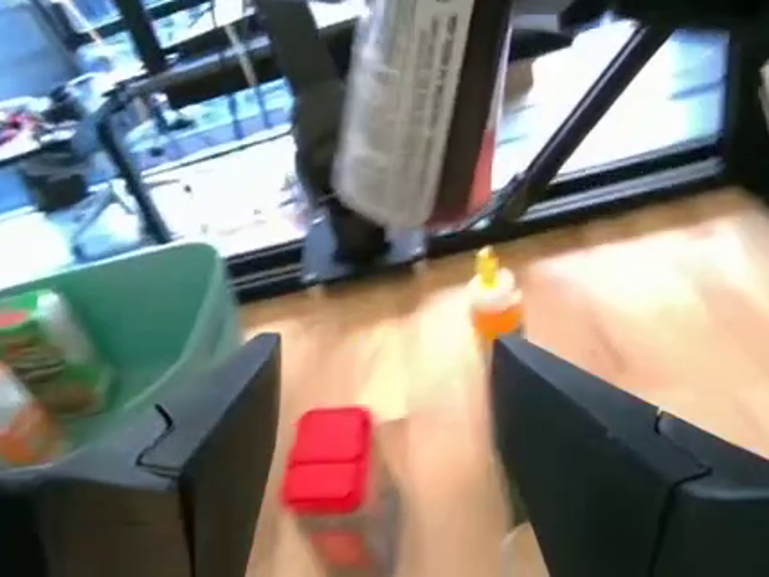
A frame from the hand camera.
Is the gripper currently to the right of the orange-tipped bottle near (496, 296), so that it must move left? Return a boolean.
False

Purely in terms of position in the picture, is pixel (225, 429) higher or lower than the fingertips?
Lower.

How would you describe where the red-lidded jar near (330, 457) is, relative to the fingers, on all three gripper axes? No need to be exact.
0 inches left, 6 inches down, 7 inches forward.

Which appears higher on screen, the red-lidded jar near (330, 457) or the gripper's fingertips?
The gripper's fingertips.

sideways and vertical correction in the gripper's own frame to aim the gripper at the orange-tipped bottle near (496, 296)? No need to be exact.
4 inches right, 4 inches down.

